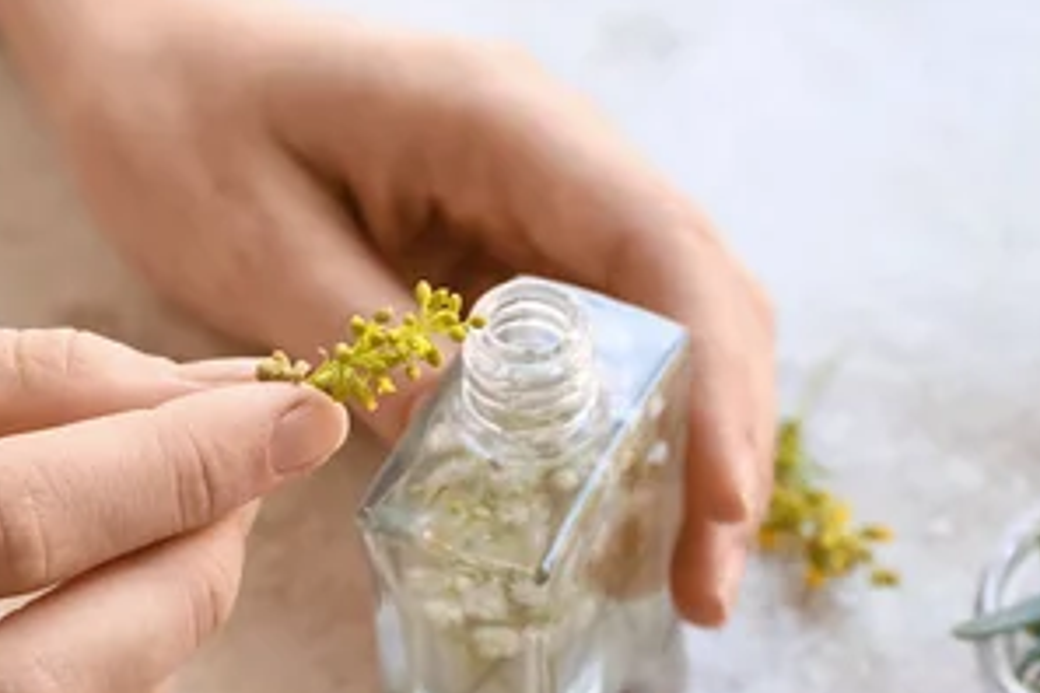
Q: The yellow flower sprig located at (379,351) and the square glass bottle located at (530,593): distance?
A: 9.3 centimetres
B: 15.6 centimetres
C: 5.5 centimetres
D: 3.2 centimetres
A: C
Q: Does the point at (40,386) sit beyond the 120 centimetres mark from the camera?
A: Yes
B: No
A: B
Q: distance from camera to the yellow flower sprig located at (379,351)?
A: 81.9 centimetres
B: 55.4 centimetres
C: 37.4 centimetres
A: B
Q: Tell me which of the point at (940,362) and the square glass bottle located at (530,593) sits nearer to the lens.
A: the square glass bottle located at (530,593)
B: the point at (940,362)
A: A
